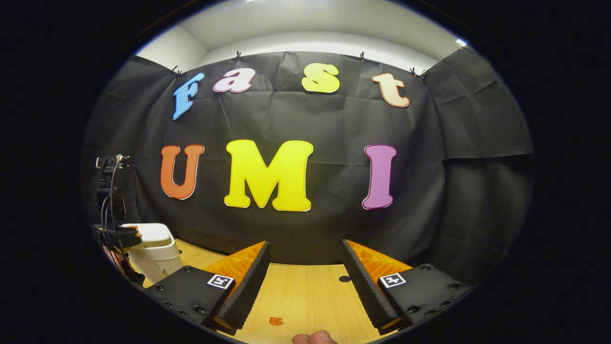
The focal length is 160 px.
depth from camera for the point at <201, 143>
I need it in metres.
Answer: I'd estimate 0.558m.
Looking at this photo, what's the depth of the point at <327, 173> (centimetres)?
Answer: I'd estimate 57.9cm.
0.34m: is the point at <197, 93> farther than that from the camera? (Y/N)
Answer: Y.
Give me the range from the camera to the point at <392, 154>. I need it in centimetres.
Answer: About 59.2cm from the camera.
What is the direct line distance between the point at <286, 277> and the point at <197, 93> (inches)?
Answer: Straight line: 45.1in.
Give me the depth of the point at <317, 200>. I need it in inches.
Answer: That's 22.7in.
